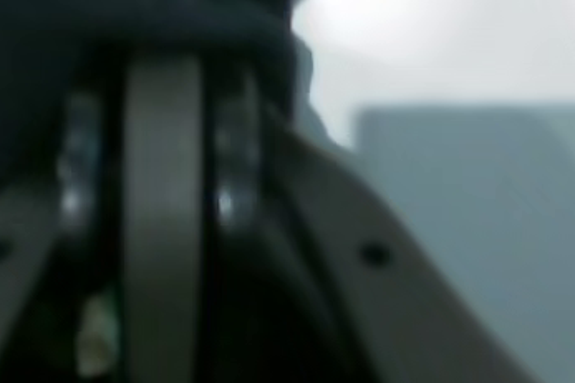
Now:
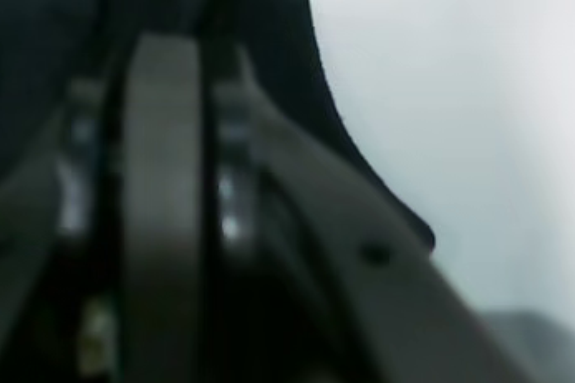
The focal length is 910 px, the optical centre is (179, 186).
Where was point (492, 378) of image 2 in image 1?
on the gripper
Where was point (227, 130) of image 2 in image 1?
on the gripper
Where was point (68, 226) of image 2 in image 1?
on the gripper
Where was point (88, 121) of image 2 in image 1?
on the gripper
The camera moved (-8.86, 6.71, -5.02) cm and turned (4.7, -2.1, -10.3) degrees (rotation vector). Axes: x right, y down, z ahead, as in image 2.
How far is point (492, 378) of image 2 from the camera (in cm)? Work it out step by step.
Match in image 1: it moves with the camera, so can't triangulate
Depth by eye: about 7.0 cm
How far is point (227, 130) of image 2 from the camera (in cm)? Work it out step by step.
Match in image 1: it moves with the camera, so can't triangulate
Depth by eye: about 9.8 cm
